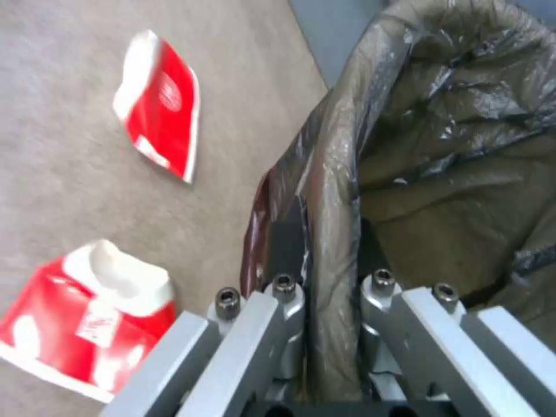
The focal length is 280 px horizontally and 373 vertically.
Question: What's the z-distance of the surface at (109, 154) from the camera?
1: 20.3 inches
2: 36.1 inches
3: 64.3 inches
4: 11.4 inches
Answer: 4

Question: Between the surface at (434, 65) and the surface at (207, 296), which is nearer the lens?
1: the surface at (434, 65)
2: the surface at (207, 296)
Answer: 1

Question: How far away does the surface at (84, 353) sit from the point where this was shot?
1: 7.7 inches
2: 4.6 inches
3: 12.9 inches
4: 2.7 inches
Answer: 1

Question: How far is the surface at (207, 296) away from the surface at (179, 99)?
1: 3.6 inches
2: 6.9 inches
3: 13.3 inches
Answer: 2

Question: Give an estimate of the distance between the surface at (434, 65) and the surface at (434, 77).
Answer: 0.3 inches.

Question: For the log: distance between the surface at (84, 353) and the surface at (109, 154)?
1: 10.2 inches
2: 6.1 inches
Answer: 2

